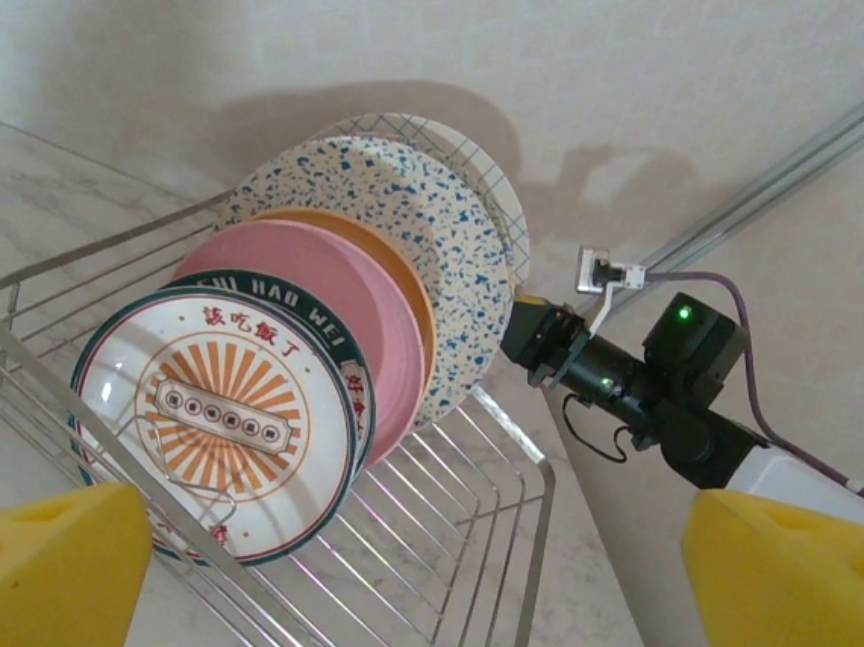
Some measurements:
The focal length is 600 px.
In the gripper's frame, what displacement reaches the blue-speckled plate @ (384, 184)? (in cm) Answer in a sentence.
In the tool frame, the offset from the fingertips to the blue-speckled plate @ (384, 184) is 3 cm left, 6 cm down and 41 cm forward.
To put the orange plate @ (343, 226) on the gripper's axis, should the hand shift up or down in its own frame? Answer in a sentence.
In the gripper frame, pointing straight at the orange plate @ (343, 226) requires the gripper to move down.
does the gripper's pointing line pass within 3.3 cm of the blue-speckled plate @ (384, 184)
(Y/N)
N
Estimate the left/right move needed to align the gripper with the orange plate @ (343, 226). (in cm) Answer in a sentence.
The lateral offset of the orange plate @ (343, 226) from the gripper fingertips is 5 cm left.
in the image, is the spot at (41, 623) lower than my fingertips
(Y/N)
Y.
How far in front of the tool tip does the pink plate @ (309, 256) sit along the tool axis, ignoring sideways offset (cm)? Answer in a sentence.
The remaining forward travel before the fingers are even with the pink plate @ (309, 256) is 30 cm.
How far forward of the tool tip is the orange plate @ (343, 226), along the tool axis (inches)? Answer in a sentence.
Along the tool axis, the orange plate @ (343, 226) sits beyond the tool tip by 13 in.
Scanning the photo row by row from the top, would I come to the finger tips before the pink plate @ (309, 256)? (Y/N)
N.
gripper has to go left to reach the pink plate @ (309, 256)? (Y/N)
Y
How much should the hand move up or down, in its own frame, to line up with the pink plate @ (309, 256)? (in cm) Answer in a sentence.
In gripper coordinates, the vertical correction needed to align with the pink plate @ (309, 256) is 8 cm down.
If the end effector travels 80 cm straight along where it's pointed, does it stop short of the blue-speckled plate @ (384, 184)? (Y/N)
N
